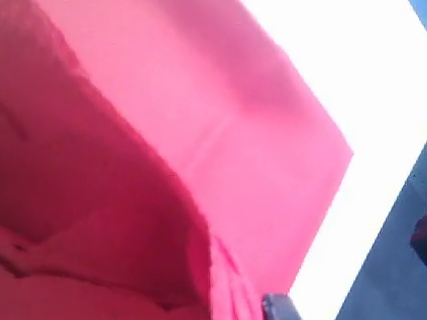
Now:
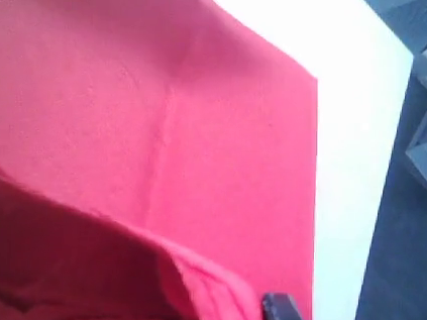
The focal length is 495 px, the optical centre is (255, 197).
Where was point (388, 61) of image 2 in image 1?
out of view
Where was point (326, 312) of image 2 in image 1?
[346, 243]
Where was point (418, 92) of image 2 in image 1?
out of view
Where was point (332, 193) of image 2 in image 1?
[368, 162]
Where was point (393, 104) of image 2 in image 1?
out of view
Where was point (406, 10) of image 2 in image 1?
out of view
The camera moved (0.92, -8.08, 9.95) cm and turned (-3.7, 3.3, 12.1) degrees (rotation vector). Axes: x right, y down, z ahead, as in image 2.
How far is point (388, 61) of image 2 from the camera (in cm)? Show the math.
Match in image 1: out of view, so can't triangulate
Depth: about 49.4 cm
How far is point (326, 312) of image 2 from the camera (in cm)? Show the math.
Match in image 1: (346, 243)
Lens distortion: small
Without the rotation = (346, 243) rotated by (3.7, -3.3, -12.1) degrees = (321, 194)
Parallax in y = 194 - 312 = -118 px
Pixels from centre = 194 - 197 = -3 px
Depth = (focal length * move down - pixels from centre * move ahead) / parallax = (495 * (-8.08) - (-3) * 9.95) / (-118) = (-3999.6 - (-29.85)) / (-118) = -3969.75 / (-118) = 33.6 cm
